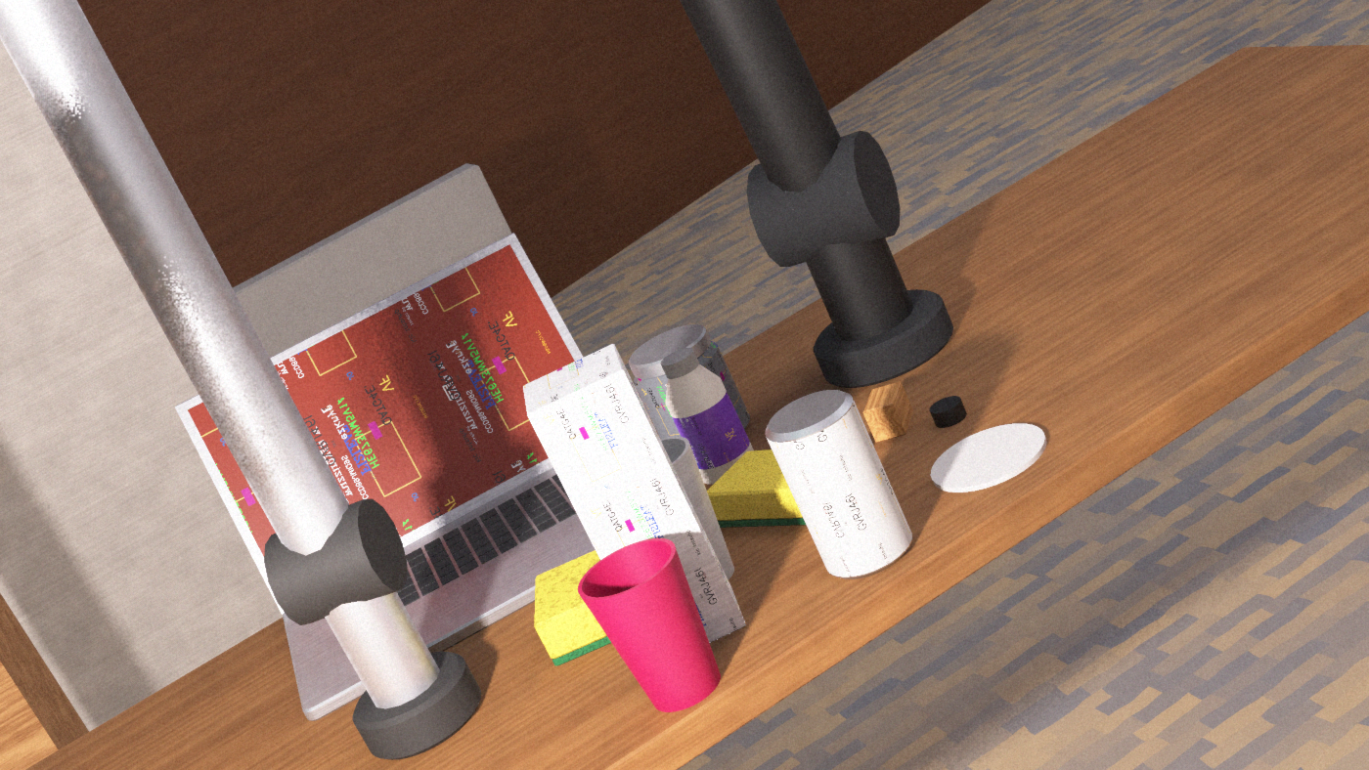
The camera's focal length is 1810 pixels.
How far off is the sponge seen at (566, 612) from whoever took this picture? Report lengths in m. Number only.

1.34

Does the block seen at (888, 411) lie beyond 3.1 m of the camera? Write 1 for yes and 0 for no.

0

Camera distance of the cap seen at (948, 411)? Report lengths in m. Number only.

1.43

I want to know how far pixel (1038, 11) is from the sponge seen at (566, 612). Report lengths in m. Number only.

4.30

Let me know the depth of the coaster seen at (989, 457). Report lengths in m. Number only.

1.35

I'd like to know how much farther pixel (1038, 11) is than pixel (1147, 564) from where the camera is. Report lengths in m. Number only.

2.97

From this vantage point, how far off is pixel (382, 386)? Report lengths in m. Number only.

1.71

